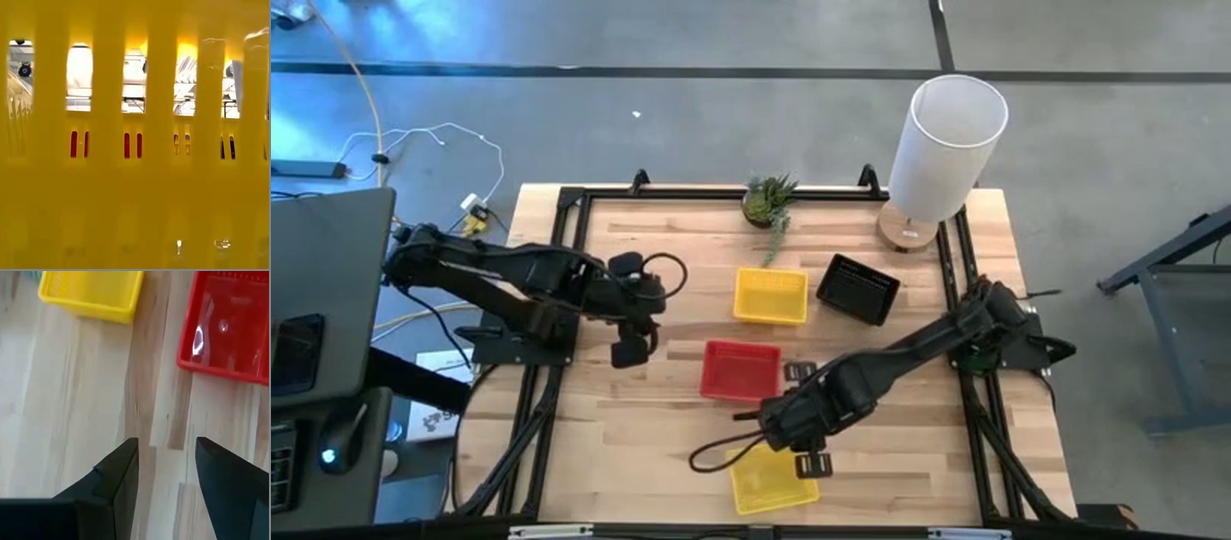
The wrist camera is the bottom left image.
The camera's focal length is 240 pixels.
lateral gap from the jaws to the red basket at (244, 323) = 117 millimeters to the right
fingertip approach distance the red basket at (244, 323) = 244 millimeters
